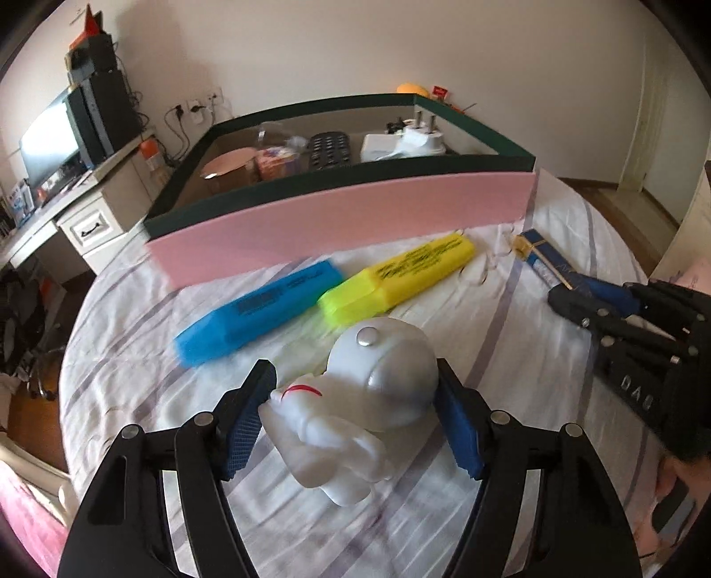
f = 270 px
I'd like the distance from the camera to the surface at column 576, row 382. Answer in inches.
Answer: about 4.0 inches
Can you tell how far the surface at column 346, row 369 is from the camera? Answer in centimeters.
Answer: about 8.4 centimeters
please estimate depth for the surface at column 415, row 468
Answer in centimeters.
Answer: about 9.2 centimeters
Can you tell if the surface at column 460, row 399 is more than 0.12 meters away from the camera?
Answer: no
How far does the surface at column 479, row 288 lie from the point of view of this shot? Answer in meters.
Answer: about 0.148 meters
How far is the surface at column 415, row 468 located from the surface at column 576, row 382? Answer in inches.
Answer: about 3.8 inches
